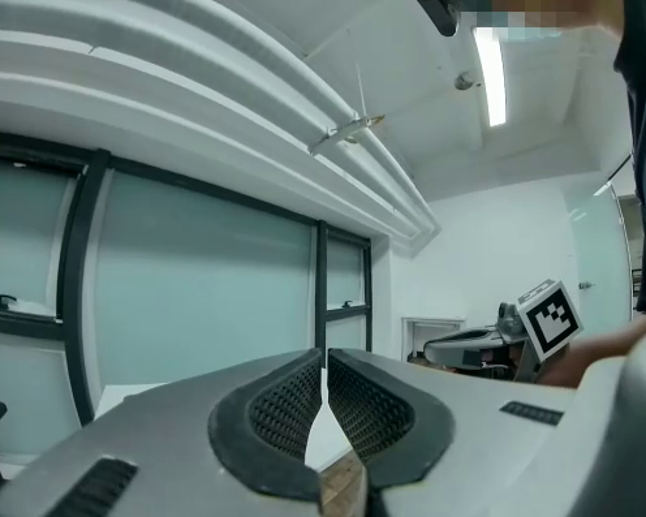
<question>Can you tell me whether the surface at (395, 179) or the surface at (507, 251) is closer to the camera? Answer in a sentence.</question>
<answer>It looks like the surface at (395, 179) is nearer.</answer>
<question>Does the camera see the surface at (405, 249) from a shorter distance than the surface at (330, 176)? (Y/N)</question>
<answer>N</answer>
<question>Tell me the distance from the viewpoint to the surface at (367, 240). Tell me briefly.</question>
<answer>Roughly 2.61 meters.</answer>
<question>Is the surface at (384, 125) more in the foreground than the surface at (348, 167)? (Y/N)</question>
<answer>N</answer>
<question>How far would I have to move to get from the surface at (405, 249) to the surface at (384, 125) in a straight line? Answer in a sentence.</question>
<answer>It's about 1.91 meters.</answer>
